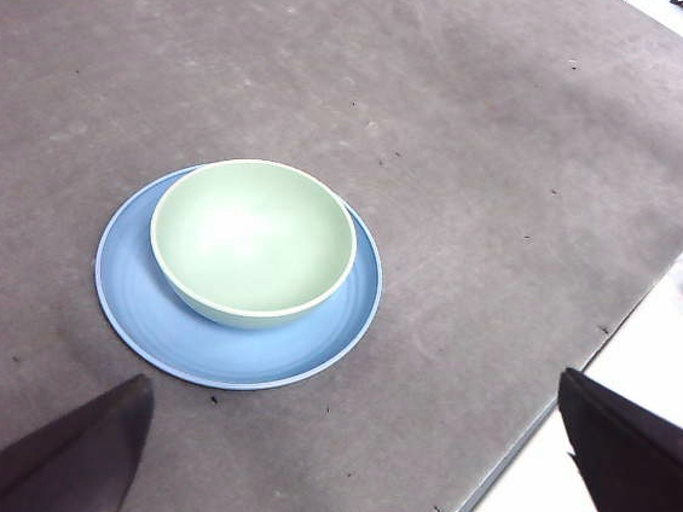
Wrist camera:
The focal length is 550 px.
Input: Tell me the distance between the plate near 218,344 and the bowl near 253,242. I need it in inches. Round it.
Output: 4 inches.
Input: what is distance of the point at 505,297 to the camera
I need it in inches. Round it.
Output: 18 inches.
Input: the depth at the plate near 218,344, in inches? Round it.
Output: 15 inches.
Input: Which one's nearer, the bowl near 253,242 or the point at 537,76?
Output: The bowl near 253,242.
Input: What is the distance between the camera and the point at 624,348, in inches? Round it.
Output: 18 inches.
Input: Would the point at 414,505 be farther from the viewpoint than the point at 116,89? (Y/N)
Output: N.
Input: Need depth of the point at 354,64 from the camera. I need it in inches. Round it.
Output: 25 inches.
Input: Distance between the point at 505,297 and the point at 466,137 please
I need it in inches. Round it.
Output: 8 inches.
